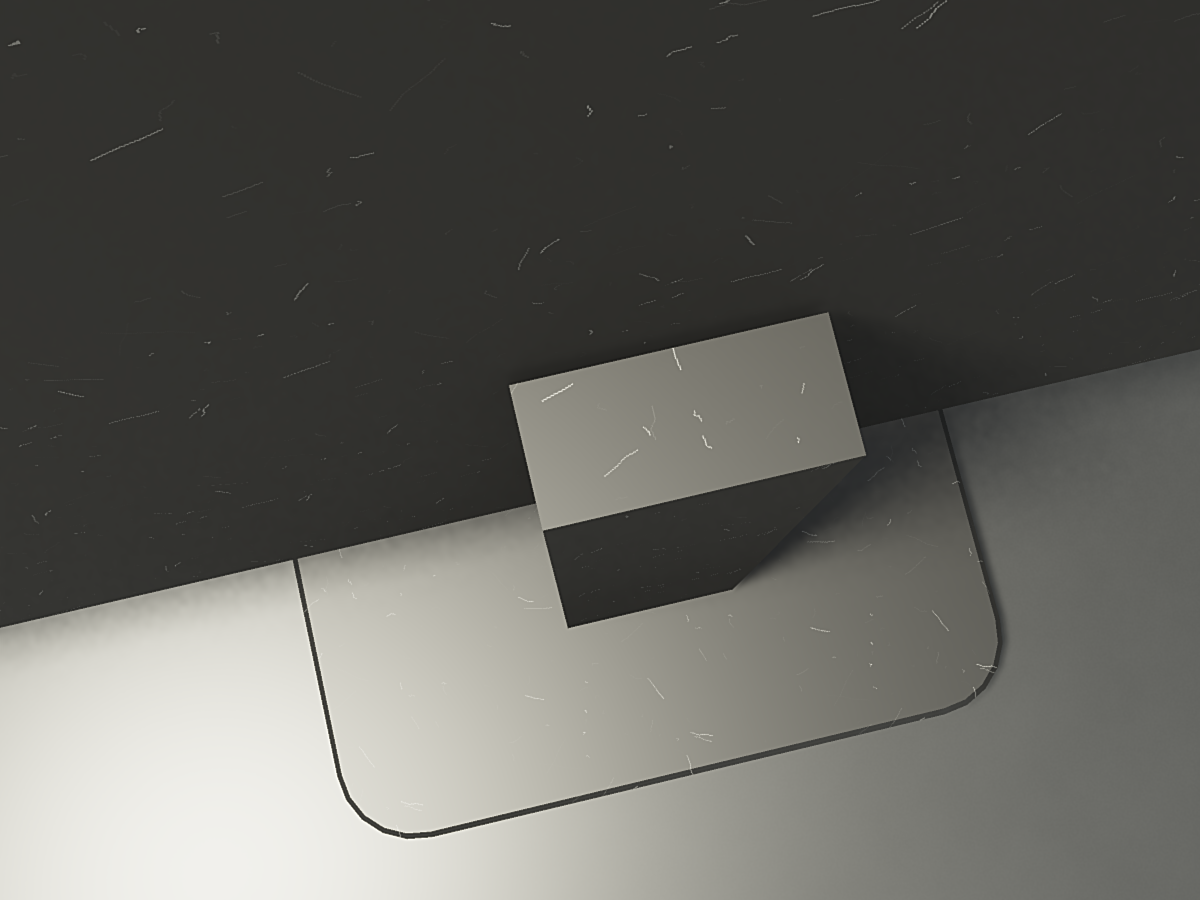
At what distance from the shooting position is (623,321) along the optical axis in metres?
0.260

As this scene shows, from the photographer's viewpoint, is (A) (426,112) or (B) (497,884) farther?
(B) (497,884)

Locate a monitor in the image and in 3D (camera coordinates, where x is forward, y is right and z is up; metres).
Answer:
[643, 309], at (0.256, 0.007, 0.021)

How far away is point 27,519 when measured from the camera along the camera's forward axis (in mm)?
302

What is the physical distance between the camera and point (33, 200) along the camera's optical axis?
0.158 meters

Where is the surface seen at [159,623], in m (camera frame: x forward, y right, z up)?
(0.551, -0.145, -0.057)

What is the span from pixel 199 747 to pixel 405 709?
0.229 ft

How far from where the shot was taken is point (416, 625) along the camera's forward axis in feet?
1.777

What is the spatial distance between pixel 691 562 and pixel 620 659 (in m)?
0.143

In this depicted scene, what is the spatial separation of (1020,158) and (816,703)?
33.8 centimetres

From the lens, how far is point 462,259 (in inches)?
8.19

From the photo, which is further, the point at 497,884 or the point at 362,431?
the point at 497,884

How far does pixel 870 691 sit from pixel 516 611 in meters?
0.117

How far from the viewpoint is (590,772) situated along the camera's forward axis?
534mm

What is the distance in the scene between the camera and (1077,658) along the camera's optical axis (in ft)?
1.806

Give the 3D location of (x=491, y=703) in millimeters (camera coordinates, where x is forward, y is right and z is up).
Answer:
(538, -35, -81)

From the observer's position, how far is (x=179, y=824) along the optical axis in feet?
1.774

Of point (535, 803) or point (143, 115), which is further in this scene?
point (535, 803)
